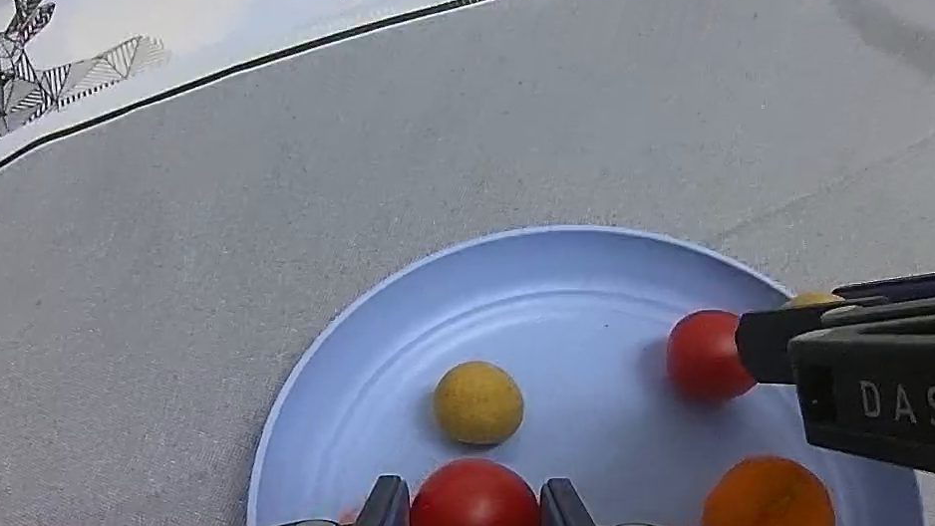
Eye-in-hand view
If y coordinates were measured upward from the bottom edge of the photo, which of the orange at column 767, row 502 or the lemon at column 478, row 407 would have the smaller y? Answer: the orange
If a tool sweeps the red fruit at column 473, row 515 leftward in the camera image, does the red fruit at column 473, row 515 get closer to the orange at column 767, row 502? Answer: no
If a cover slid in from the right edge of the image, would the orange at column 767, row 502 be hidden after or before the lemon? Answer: before
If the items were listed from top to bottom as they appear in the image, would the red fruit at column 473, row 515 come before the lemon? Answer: no
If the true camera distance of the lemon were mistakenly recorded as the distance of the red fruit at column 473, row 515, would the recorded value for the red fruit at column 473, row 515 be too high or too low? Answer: too high
